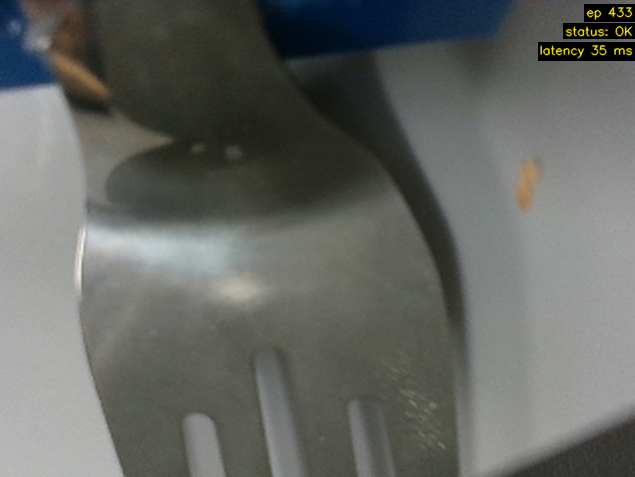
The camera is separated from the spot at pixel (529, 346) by 0.09 m.
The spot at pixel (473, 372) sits 0.09 m from the camera.
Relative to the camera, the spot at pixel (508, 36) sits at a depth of 0.07 m.
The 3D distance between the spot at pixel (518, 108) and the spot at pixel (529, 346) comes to 0.03 m.
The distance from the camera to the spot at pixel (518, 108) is 0.07 m.
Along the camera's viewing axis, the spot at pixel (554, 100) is 0.07 m out.
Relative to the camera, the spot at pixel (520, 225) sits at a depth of 0.08 m.
